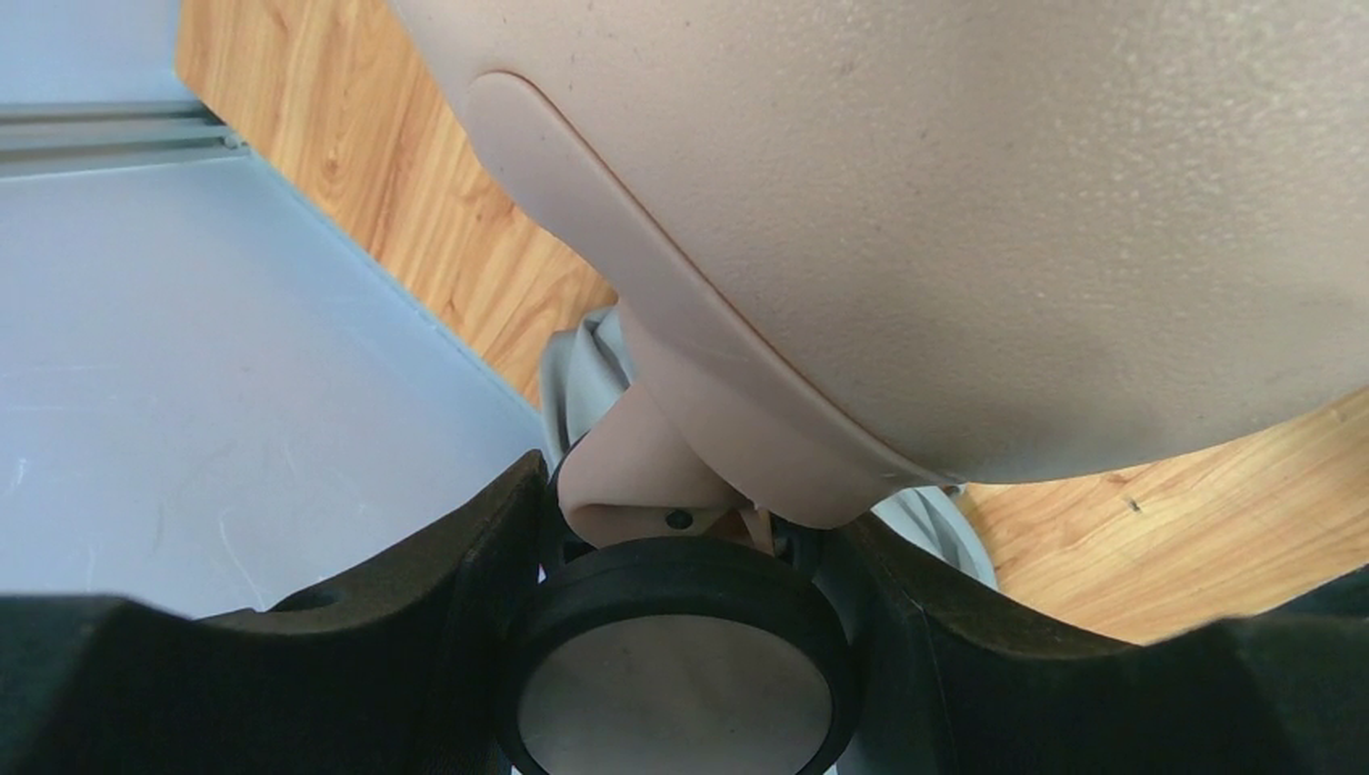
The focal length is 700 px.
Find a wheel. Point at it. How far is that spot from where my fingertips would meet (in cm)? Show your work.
Where the fingertips would meet: pixel (693, 481), depth ≈ 14.9 cm
Wheel: pixel (677, 670), depth ≈ 10.0 cm
Ahead = object depth - fingertip depth = 10.0 - 14.9 = -4.9 cm
Right of the fingertips ≈ -0.2 cm
Down from the fingertips ≈ 2.1 cm
Distance = √(ahead² + right² + down²) = √((-4.9)² + (-0.2)² + 2.1²) = 5.3 cm
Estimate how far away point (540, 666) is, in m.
0.10
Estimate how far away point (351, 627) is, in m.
0.06
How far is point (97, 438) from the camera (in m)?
0.36
